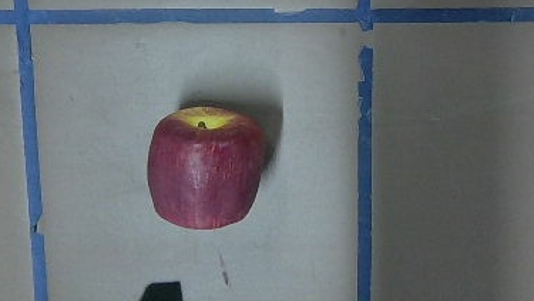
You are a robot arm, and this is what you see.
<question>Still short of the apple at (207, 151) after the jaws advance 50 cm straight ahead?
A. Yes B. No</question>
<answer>B.</answer>
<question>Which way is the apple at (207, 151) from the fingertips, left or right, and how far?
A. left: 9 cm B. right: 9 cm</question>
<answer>A.</answer>
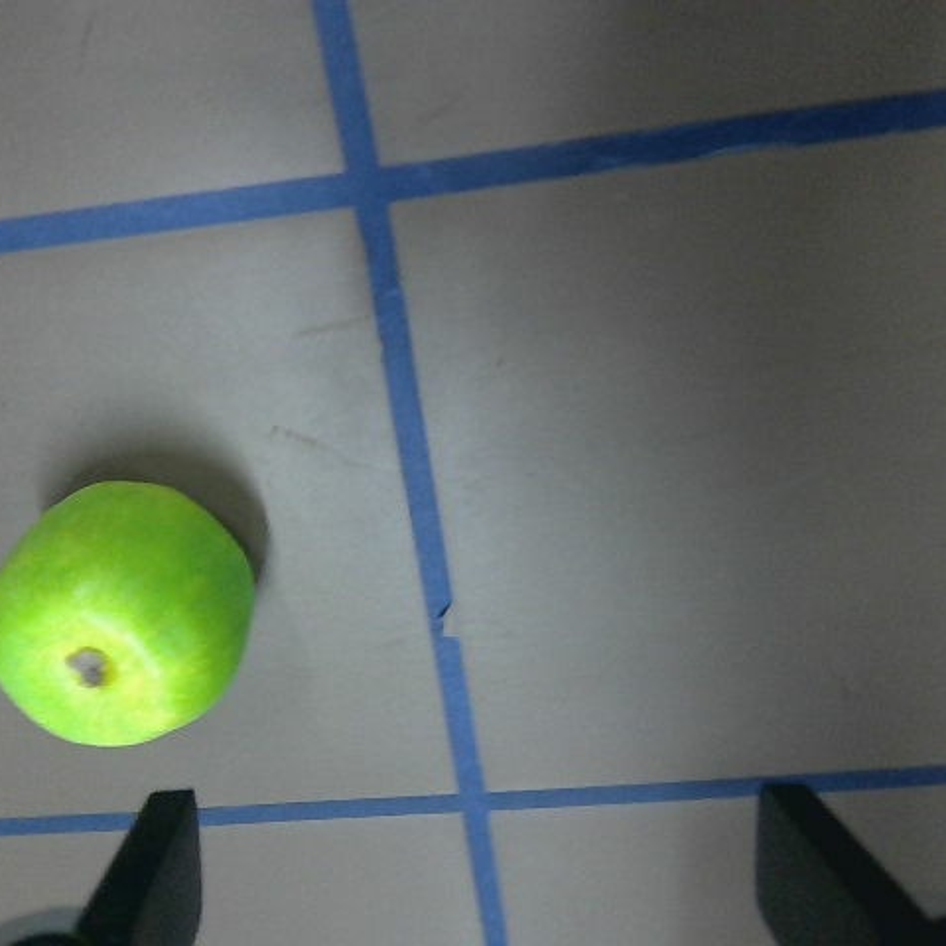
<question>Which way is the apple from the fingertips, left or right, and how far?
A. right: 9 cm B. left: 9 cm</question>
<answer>B.</answer>
